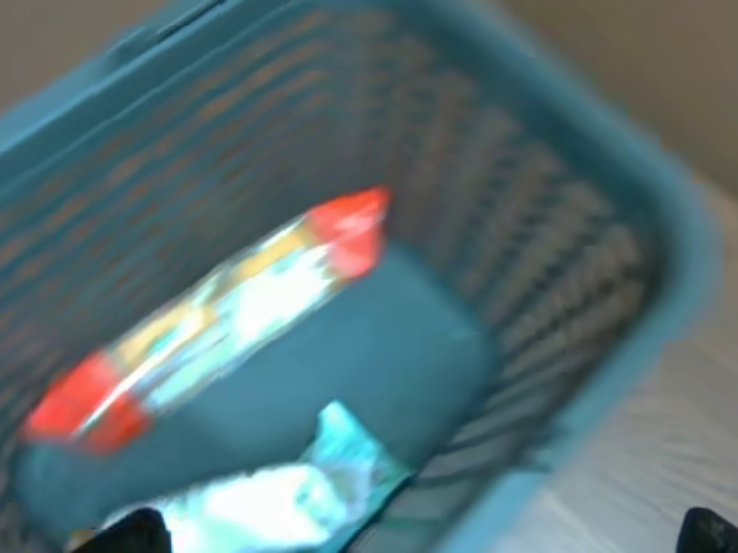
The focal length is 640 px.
Side offset from my fingertips to the basket at x=644, y=219?
Answer: Probably 12 cm right.
What is the depth gap between the gripper fingertips and the basket at x=644, y=219, along the approach direction only?
Answer: That'd be 26 cm.
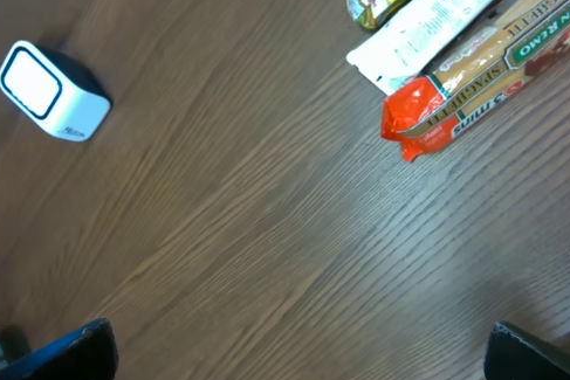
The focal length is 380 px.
Side offset from my fingertips to the red spaghetti packet at x=479, y=80?
Answer: Probably 15 cm right.
What is the depth gap between the gripper fingertips and the white packet at x=426, y=35, along the approach direction only?
Answer: That'd be 31 cm.
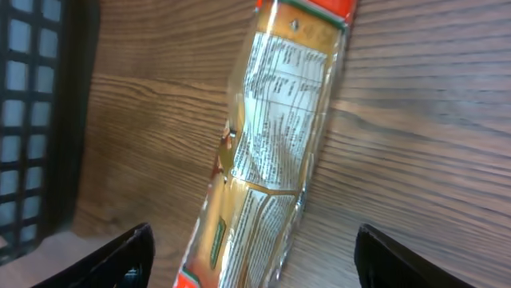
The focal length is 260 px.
Side offset from my fingertips to the packet?
Answer: Probably 1 cm right.
What is the depth gap between the gripper fingertips and the packet, along the approach direction only?
Answer: That'd be 6 cm.
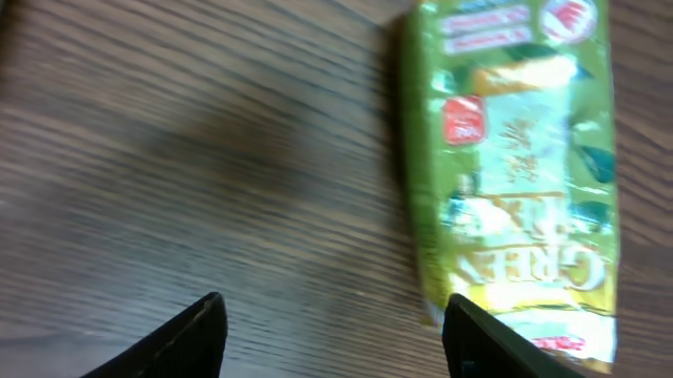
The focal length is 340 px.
Side offset from my fingertips to the green packet at x=516, y=180?
Answer: Probably 6 cm right.
What is the depth gap between the gripper fingertips and the green packet at x=516, y=180, along the approach direction only?
Answer: That'd be 3 cm.
